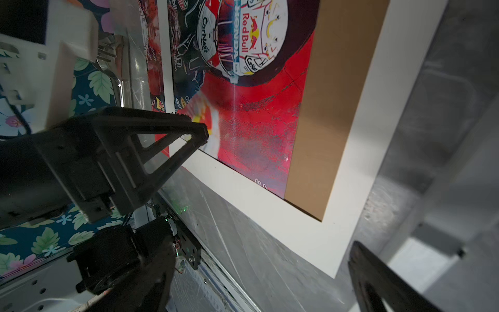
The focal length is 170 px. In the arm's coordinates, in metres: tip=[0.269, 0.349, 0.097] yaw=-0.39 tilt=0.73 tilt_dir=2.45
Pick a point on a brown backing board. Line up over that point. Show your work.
Brown backing board: pixel (349, 20)
Where the gripper would land: (318, 193)
Offset right in the picture ≈ 0.011 m
Offset up in the picture ≈ 0.120 m
Picture right, in the arm's axes = (cos(yaw), sin(yaw)) = (cos(-0.39), sin(-0.39)) = (0.925, -0.380)
Picture up, in the arm's axes = (-sin(yaw), cos(yaw)) = (0.380, 0.925)
Move = offset right × picture right + offset up × picture up = 0.011 × (0.925, -0.380) + 0.120 × (0.380, 0.925) = (0.056, 0.107) m
Goal = tip + move = (0.269, 0.349) + (0.056, 0.107) = (0.325, 0.456) m
Distance to move = √(0.056² + 0.107²) = 0.121 m
Already lined up (within 0.02 m)? 0.121 ≥ 0.02, so no
